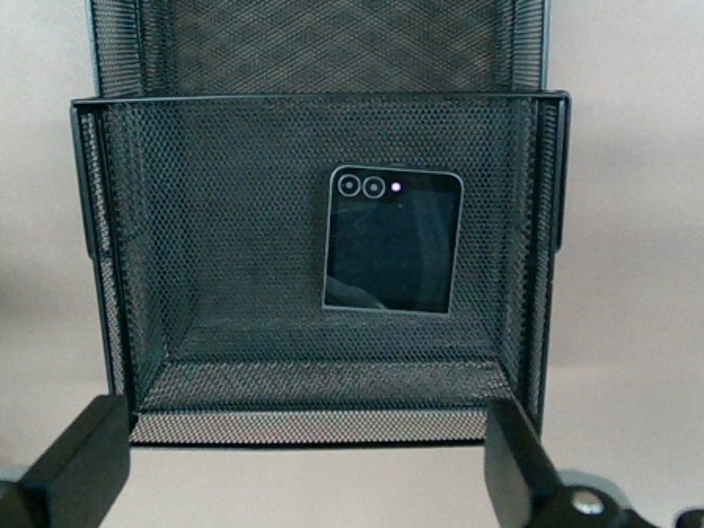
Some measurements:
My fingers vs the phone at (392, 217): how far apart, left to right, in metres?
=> right 0.034 m
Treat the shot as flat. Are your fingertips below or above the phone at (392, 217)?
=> below
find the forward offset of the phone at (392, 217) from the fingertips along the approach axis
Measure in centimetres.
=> about 17.1 cm
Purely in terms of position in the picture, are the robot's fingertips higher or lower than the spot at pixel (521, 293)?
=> lower
